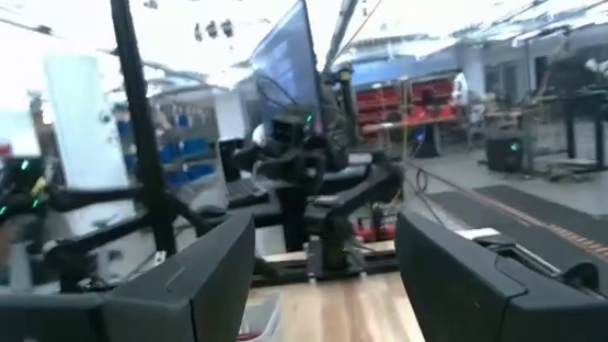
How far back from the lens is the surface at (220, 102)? 4261mm.
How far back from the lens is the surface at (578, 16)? 4269mm.
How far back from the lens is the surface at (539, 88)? 4507mm.
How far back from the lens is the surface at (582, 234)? 2905mm.
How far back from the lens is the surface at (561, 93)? 4440mm.
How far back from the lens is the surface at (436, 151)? 4821mm.
